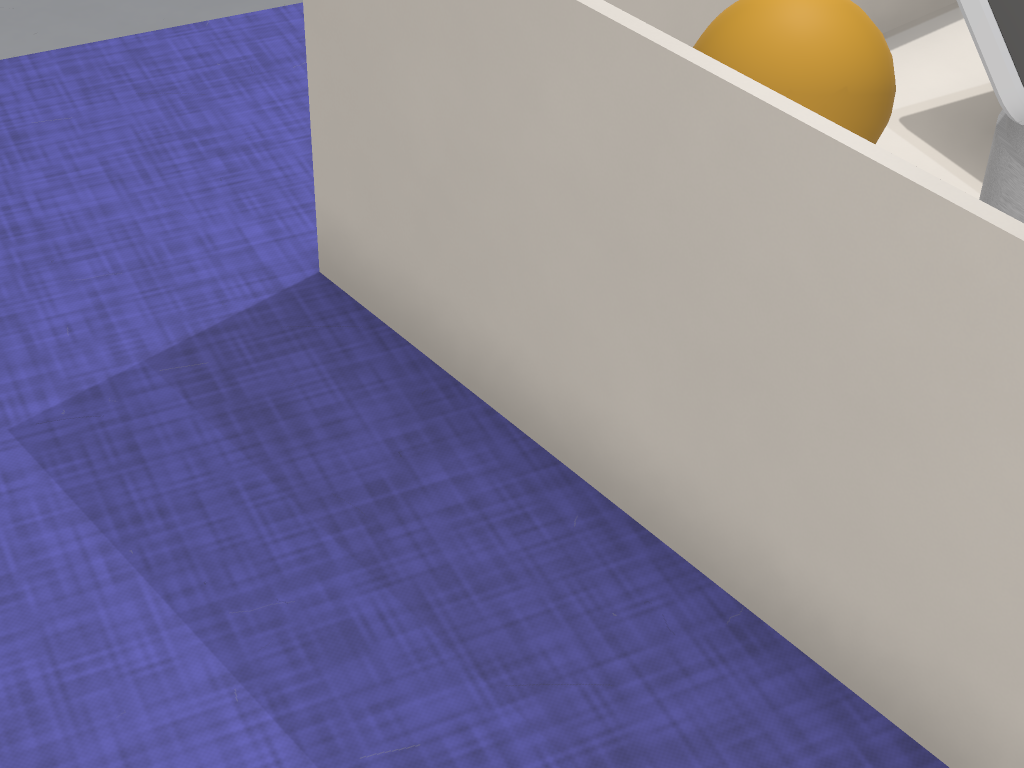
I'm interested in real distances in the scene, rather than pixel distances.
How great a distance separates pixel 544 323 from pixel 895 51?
34.1cm

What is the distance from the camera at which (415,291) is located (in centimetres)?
61.2

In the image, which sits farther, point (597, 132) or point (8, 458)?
point (8, 458)

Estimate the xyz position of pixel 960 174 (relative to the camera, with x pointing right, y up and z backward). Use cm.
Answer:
(19.2, 9.0, -72.7)

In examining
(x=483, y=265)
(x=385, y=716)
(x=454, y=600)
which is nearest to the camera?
(x=385, y=716)

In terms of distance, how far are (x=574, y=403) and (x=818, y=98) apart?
0.495 ft

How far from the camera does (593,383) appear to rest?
1.791 ft

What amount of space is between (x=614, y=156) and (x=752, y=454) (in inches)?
3.76

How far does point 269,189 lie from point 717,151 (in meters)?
0.301

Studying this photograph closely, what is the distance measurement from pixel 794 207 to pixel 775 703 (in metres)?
0.151

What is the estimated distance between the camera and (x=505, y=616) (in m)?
0.524

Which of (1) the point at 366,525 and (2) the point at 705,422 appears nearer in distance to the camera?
(2) the point at 705,422

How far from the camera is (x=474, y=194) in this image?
557mm

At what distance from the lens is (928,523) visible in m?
0.448

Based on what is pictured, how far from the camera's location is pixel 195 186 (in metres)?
0.712

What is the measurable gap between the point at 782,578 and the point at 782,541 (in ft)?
0.045

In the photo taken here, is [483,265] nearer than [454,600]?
No

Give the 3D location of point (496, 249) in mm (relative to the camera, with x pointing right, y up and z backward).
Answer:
(-5, 44, -559)

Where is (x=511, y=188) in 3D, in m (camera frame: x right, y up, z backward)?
(0.000, 0.062, -0.538)

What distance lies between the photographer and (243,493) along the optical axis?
22.23 inches

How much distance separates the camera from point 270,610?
0.523 metres

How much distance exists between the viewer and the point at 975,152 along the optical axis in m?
0.741

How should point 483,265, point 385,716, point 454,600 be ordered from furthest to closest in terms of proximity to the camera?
point 483,265 → point 454,600 → point 385,716
